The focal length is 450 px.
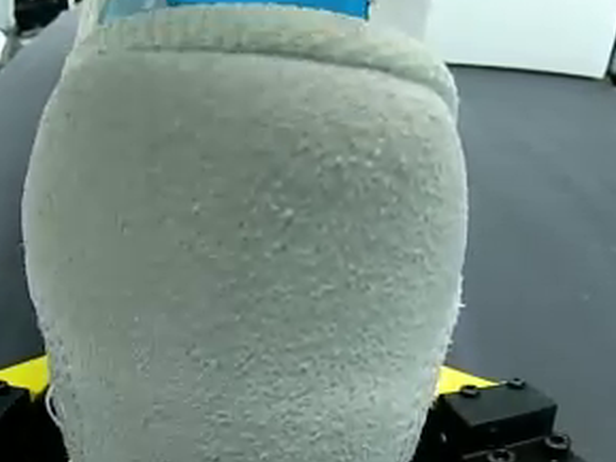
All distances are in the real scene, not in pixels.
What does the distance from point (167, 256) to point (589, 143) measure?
37.2 cm

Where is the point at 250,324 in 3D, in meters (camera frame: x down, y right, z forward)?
(0.012, -0.007, 0.058)

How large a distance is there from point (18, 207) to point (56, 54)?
0.265 meters

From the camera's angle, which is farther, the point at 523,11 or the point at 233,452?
the point at 523,11

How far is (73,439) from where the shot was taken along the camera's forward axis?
6.6cm

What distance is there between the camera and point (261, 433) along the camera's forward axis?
62 millimetres

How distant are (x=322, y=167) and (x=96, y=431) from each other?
5.4cm

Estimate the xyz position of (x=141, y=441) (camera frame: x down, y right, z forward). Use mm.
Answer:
(33, -24, 61)

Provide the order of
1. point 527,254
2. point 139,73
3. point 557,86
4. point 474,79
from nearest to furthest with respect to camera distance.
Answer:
point 139,73
point 527,254
point 474,79
point 557,86

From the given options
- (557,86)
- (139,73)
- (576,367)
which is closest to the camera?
(139,73)

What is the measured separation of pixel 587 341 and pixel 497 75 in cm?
33.3

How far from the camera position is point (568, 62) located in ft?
1.489

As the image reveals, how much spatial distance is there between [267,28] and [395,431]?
0.064m

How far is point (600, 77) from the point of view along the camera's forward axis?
0.483m

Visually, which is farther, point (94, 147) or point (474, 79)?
point (474, 79)

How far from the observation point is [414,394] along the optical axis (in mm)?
70

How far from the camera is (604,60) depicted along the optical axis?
0.466 m

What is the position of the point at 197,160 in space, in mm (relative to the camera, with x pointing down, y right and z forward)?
(-8, -13, 53)

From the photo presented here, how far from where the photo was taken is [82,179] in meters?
0.053

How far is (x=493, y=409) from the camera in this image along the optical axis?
80 millimetres

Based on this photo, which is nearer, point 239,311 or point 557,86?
point 239,311

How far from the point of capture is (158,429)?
60 mm

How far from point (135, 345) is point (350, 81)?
4.5cm
